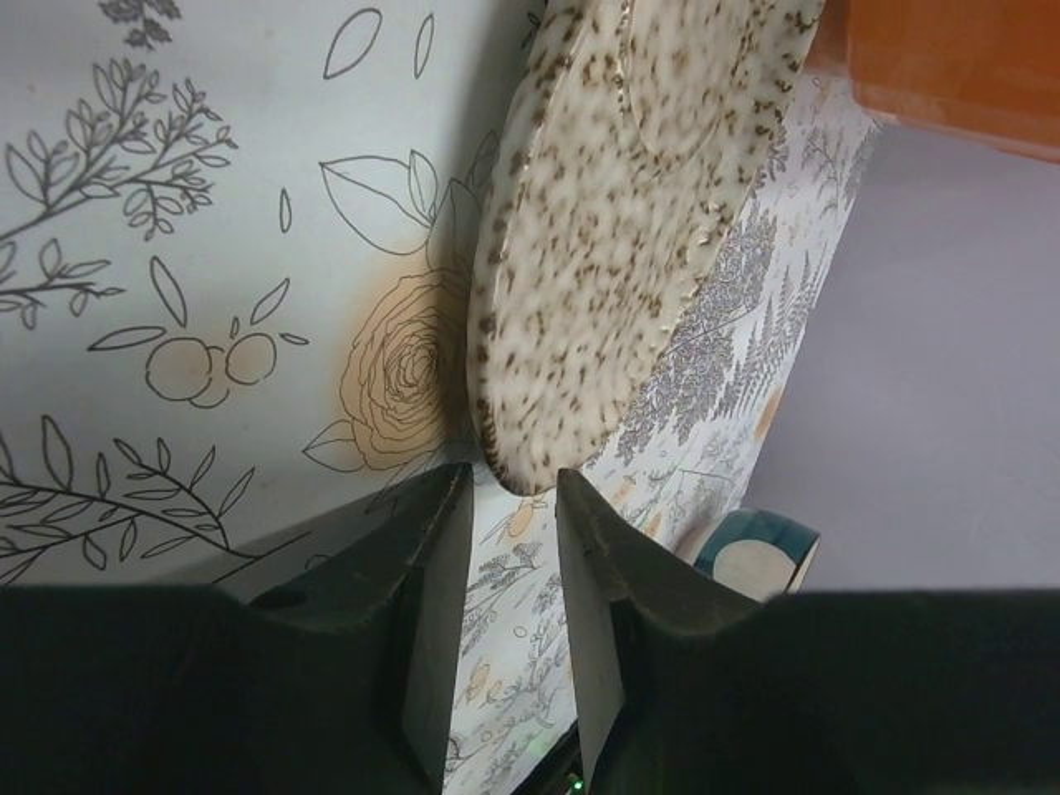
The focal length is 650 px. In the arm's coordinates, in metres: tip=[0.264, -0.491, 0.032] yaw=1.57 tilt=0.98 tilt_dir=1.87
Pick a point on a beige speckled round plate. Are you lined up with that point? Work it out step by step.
Beige speckled round plate: pixel (650, 103)
Going straight down, the gripper lands at: (504, 479)
Gap right in the image ≈ 0.057 m
Gap up in the image ≈ 0.072 m
Image right, in the arm's axes = (cos(yaw), sin(yaw)) = (cos(1.57), sin(1.57)) = (0.001, 1.000)
Image up, in the arm's axes = (-sin(yaw), cos(yaw)) = (-1.000, 0.001)
Move = gap right × image right + gap up × image up = 0.057 × (0.001, 1.000) + 0.072 × (-1.000, 0.001) = (-0.072, 0.057) m
New position = tip + move = (0.264, -0.491) + (-0.072, 0.057) = (0.192, -0.434) m
Distance to move = √((-0.072)² + 0.057²) = 0.092 m
Lined up (within 0.02 m)? 0.092 ≥ 0.02, so no
